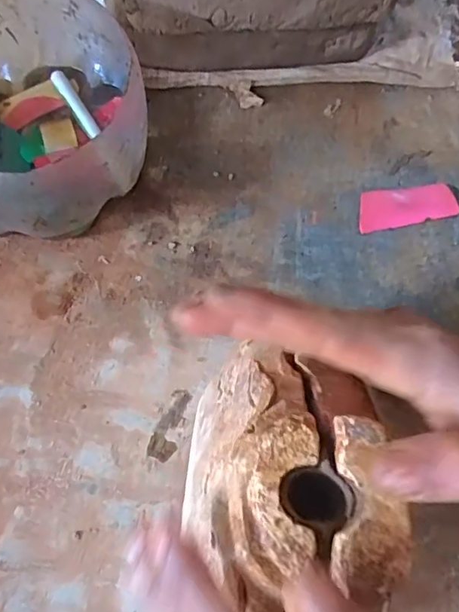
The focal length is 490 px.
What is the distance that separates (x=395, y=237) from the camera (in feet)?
1.788

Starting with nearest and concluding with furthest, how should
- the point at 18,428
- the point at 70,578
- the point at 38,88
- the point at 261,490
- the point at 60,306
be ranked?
the point at 261,490
the point at 70,578
the point at 18,428
the point at 60,306
the point at 38,88

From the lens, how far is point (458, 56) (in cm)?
64.9

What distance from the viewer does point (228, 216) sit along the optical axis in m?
0.551

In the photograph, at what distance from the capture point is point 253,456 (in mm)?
191

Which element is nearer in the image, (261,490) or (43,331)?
(261,490)

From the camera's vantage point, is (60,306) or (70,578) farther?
(60,306)

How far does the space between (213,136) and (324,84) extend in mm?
152

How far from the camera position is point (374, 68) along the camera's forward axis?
2.062 feet

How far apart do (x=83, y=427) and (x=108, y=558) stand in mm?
119

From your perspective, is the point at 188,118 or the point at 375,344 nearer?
the point at 375,344

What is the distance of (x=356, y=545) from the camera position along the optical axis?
17.5 centimetres

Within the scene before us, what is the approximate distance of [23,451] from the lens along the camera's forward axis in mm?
436

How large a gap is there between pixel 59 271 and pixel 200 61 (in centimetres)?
31.0

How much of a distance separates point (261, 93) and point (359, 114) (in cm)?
11.8

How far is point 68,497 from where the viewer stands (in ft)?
1.381

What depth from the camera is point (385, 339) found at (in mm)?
196

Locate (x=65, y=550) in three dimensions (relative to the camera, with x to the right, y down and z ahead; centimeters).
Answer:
(-14.3, 21.4, 40.3)

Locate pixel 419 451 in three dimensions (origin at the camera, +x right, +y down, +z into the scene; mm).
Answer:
(67, 52, 173)

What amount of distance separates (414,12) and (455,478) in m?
0.687

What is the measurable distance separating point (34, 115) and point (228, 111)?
224 millimetres

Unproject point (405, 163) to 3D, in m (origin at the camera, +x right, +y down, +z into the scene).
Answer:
(0.199, -0.160, 0.590)

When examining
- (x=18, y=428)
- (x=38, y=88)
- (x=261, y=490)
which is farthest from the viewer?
(x=38, y=88)
